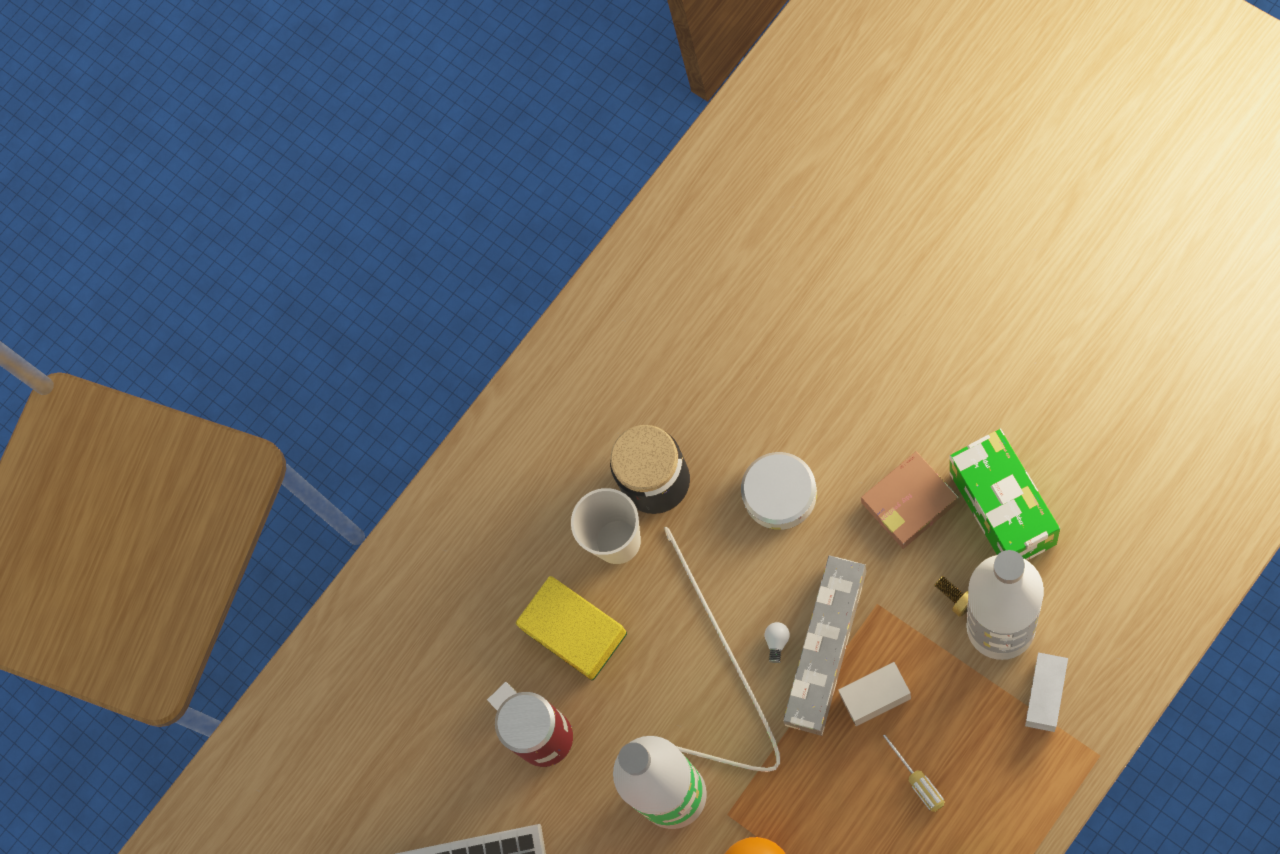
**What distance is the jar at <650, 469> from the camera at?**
7.4 feet.

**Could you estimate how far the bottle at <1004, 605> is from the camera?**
6.7 feet.

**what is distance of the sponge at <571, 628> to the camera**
7.5 feet.

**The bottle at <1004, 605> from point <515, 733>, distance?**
1.8 feet.

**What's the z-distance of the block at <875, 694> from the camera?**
7.3 feet.

